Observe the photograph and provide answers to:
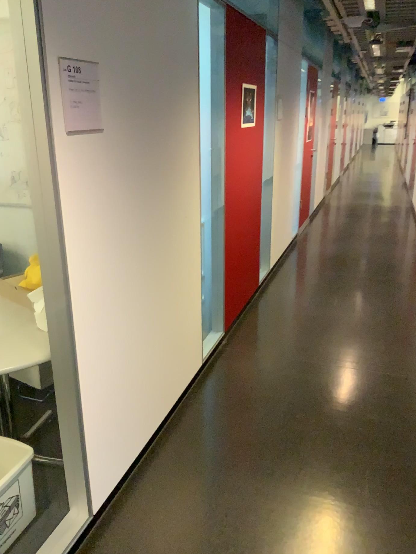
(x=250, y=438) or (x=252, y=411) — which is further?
(x=252, y=411)

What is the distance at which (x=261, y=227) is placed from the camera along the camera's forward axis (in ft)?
13.8

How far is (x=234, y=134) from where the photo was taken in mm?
3275

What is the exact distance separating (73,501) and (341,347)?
2.08 m

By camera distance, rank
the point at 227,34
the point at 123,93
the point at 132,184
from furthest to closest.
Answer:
the point at 227,34 → the point at 132,184 → the point at 123,93

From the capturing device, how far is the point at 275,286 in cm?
452

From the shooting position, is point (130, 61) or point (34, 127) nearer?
point (34, 127)

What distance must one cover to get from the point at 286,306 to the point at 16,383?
87.1 inches

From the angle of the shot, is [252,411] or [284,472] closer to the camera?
[284,472]

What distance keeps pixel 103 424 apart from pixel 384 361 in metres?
2.00

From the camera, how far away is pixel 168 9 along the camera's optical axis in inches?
82.4

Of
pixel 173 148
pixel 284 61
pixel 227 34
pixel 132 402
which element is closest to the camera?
pixel 132 402

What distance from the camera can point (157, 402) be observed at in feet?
7.87

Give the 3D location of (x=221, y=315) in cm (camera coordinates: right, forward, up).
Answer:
(9, 341, -27)

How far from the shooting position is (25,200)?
2.92m

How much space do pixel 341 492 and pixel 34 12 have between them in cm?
209

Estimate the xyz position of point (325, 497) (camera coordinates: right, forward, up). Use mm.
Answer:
(492, 2046, -923)

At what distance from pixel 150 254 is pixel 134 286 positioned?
0.62 feet

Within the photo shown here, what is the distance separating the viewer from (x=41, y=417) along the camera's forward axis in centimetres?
256

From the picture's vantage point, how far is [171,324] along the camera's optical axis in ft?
8.12

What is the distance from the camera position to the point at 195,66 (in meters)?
2.52

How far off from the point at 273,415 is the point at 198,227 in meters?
1.17

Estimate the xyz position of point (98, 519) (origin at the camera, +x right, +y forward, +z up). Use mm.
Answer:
(-431, 1918, -955)
